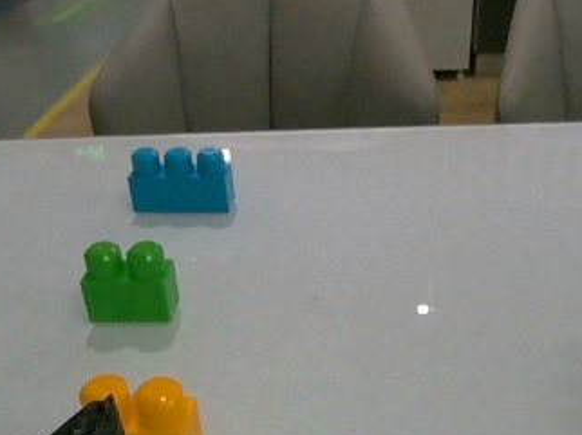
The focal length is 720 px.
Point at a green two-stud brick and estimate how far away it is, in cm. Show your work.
Location: (131, 286)
Edges: (80, 282), (176, 282)
Size in the image = 176 - 80 = 96 px
Physical size ≈ 7.0 cm
Depth = focal length * physical size / size in the image = 720 * 7.0 / 96 = 52.5 cm
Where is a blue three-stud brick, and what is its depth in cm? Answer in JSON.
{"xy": [179, 179], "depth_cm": 68.5}
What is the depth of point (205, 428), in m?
0.451
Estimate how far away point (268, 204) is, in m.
0.718
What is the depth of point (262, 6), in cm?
104.4
